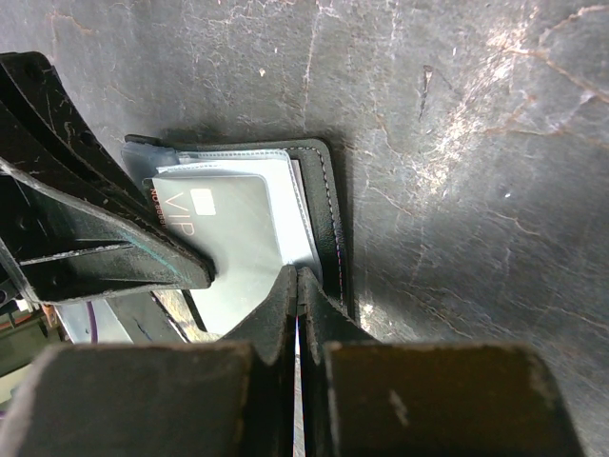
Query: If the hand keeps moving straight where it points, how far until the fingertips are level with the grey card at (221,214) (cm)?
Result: 1.8 cm
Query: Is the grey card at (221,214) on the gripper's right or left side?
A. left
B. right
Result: A
